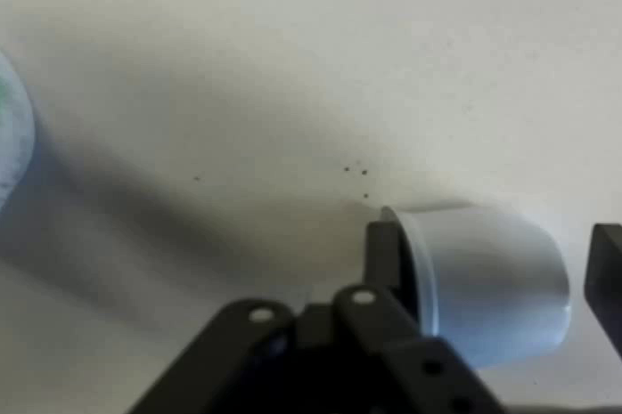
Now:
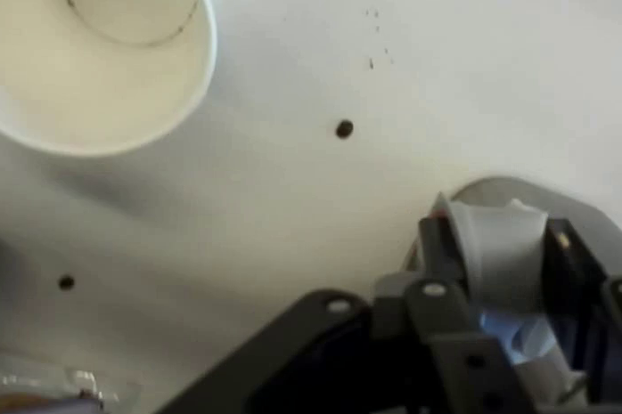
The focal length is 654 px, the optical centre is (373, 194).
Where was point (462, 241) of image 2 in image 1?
moved
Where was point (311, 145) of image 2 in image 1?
hidden
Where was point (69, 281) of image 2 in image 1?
out of view
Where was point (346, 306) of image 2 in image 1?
on the gripper
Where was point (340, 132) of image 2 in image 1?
hidden
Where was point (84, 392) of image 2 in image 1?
out of view
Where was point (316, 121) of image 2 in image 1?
hidden
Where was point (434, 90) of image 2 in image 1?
hidden
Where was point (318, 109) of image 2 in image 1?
hidden
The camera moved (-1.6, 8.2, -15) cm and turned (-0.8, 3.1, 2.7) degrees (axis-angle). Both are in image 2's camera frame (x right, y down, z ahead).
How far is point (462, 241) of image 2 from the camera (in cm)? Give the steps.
In image 1: it moved, so can't triangulate
Depth by eye ≈ 15.6 cm
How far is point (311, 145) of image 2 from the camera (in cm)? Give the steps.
In image 1: hidden, so can't triangulate
Depth by eye ≈ 35.9 cm
